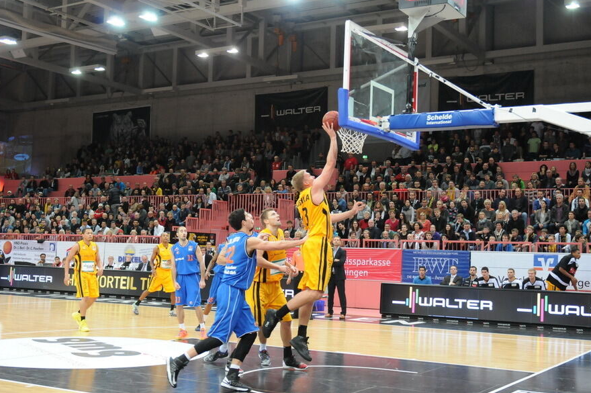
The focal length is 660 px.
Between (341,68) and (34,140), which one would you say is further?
(34,140)

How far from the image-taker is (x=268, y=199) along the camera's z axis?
81.0 ft

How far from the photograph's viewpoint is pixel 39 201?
105 feet

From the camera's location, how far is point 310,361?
865cm

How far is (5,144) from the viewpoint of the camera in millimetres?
40243

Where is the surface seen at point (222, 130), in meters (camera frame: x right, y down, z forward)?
(-3.79, -3.42, 34.42)

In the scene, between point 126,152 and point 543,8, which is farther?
point 126,152

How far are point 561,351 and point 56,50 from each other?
31.5 metres

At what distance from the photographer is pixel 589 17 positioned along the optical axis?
2513 cm

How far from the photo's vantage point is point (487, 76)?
26760 mm

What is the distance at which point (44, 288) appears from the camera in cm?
2190

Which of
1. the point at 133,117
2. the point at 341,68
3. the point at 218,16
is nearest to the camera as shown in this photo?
the point at 218,16

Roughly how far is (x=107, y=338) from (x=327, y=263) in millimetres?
4889

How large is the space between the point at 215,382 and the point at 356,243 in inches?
491

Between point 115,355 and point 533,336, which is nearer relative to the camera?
point 115,355

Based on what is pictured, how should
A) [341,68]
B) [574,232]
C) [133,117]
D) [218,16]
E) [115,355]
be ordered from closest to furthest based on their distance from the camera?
[115,355]
[574,232]
[218,16]
[341,68]
[133,117]

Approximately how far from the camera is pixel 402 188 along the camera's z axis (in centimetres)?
2207

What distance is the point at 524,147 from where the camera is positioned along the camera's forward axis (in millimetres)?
24101

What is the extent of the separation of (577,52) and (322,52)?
36.3 feet

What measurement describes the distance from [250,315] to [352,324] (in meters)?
7.51

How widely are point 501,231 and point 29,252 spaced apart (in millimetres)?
17672

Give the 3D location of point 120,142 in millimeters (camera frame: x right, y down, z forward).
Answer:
(-9747, -3031, 36906)

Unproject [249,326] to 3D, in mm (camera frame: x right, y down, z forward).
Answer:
(-498, 1405, 7173)
